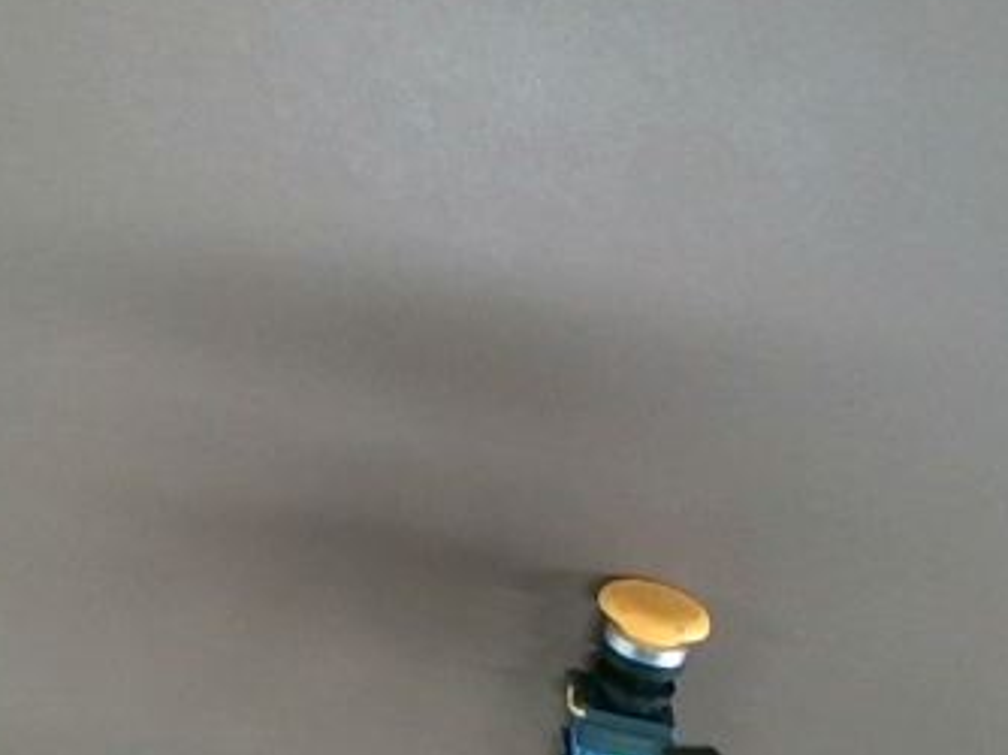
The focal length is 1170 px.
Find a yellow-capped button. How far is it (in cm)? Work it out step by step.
Location: (653, 614)
Edge pixels: (600, 589), (700, 639)
Size in the image = sqrt((700 - 600)^2 + (639 - 589)^2) = 112 px
Actual size ≈ 3.7 cm
Depth = focal length * actual size / size in the image = 1170 * 3.7 / 112 = 38.7 cm
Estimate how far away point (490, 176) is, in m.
0.401
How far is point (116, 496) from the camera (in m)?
0.431
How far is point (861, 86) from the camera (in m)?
0.387
